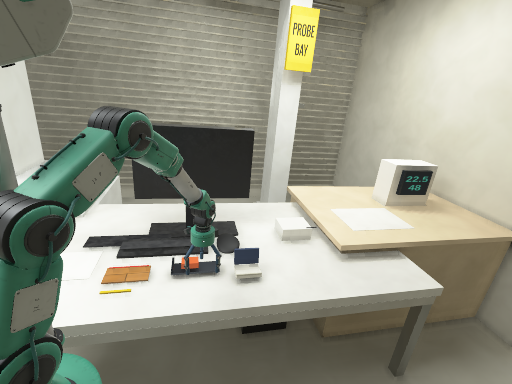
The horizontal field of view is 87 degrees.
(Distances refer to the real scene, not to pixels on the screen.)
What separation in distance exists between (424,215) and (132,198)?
3794 millimetres

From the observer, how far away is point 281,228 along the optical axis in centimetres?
189.4

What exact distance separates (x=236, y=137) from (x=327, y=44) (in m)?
3.09

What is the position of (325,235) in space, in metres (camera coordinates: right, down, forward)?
(0.518, 0.324, 2.021)

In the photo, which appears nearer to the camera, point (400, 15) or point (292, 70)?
point (292, 70)

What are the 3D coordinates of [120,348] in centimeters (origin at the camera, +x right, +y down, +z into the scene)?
(-92.8, 107.2, 185.7)

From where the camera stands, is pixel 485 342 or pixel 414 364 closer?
pixel 414 364

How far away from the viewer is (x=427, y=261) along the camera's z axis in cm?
202.1

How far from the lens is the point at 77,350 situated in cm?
181.8

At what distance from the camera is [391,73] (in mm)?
3439

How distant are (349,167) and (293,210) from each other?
234.3cm

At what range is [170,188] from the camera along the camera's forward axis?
1787 mm

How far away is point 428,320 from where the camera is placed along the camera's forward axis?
2300 mm

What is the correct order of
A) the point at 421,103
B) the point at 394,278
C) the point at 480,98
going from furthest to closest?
1. the point at 421,103
2. the point at 480,98
3. the point at 394,278

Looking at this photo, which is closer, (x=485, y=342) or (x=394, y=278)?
(x=394, y=278)

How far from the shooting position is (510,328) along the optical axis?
2.16 m

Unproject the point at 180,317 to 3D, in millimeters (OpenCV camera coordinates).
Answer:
(-343, 570, 1231)

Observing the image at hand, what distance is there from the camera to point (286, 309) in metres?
1.36

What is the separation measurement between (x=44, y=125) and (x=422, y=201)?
14.916 ft

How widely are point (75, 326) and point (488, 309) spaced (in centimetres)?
302.1

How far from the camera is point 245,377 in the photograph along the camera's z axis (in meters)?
1.75

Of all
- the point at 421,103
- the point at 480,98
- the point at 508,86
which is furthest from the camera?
the point at 421,103

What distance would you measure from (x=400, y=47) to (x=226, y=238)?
3.21m
